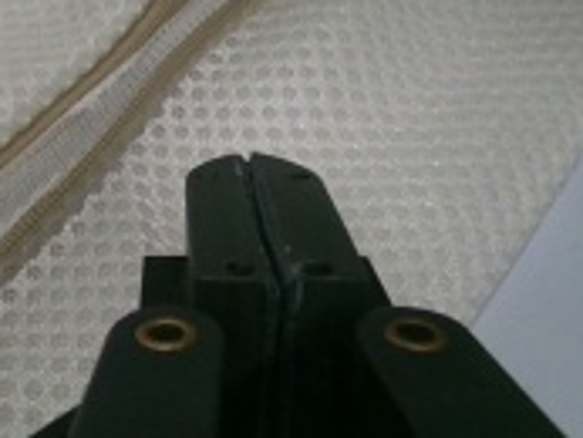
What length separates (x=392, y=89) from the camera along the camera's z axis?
13.7 centimetres

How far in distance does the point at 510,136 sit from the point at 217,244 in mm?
76

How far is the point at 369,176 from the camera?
130mm

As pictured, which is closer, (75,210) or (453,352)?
(453,352)

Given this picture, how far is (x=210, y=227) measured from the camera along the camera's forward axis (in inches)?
3.37

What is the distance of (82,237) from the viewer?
4.63 inches

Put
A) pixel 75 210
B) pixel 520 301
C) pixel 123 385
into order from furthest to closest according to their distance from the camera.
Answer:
pixel 520 301 > pixel 75 210 > pixel 123 385

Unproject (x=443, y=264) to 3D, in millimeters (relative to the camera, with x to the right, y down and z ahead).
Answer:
(24, 7, 127)

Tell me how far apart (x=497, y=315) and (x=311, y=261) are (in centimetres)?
7.3

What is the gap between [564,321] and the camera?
0.144 m

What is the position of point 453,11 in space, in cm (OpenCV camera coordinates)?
(3.1, -4.1, 14.8)

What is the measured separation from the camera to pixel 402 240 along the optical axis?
0.127m

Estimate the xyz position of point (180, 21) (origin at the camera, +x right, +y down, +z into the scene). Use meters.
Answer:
(-0.021, -0.038, 0.137)

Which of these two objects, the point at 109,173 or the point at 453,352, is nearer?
the point at 453,352

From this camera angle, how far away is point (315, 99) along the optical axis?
13.3 centimetres

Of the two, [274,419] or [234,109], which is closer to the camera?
[274,419]

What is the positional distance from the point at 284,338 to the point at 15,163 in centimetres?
6.6

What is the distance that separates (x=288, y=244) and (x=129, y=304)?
0.041 meters

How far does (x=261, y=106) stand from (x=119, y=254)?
37 mm

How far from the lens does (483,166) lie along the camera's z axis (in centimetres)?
13.6

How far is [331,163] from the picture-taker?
130 mm

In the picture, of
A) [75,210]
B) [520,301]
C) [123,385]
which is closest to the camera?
[123,385]
